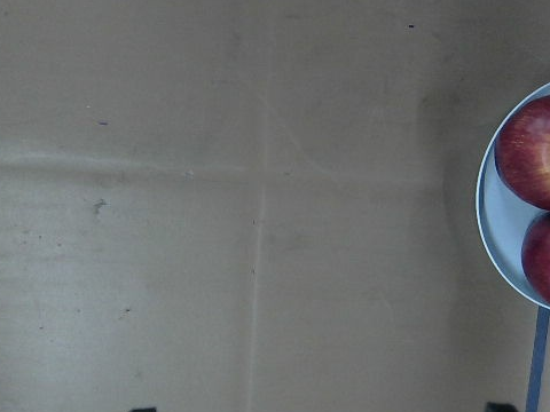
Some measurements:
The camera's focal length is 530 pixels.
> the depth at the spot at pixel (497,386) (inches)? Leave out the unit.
17
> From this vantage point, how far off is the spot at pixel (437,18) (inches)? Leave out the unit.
16
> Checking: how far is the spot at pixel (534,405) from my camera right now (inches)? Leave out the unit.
17
